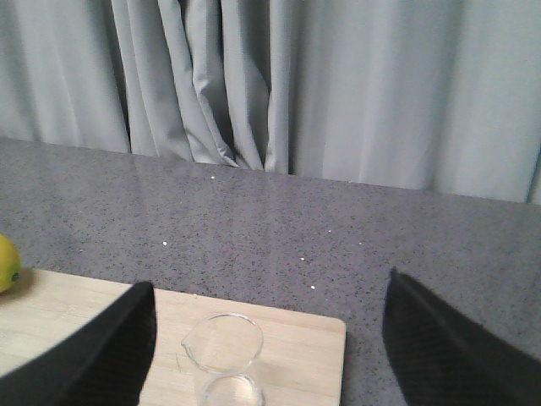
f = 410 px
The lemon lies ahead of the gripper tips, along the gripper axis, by 233mm.
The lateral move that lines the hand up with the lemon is 232mm left.
